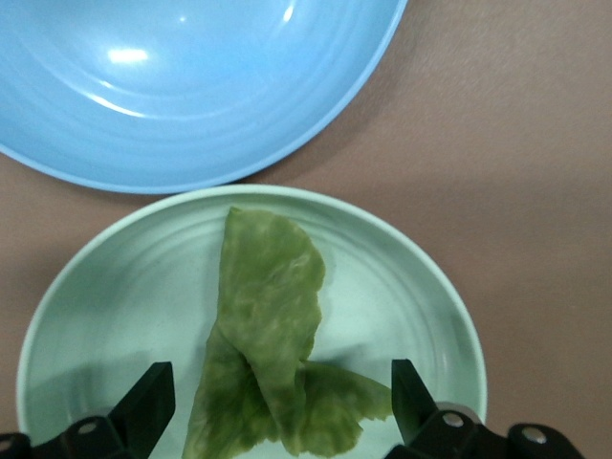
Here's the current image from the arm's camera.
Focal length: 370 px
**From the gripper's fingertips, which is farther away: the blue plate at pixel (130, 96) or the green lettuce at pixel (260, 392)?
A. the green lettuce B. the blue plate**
B

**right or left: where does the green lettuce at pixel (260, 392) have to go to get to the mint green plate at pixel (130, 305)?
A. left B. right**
A

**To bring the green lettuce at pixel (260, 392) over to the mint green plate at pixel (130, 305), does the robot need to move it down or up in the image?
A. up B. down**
A

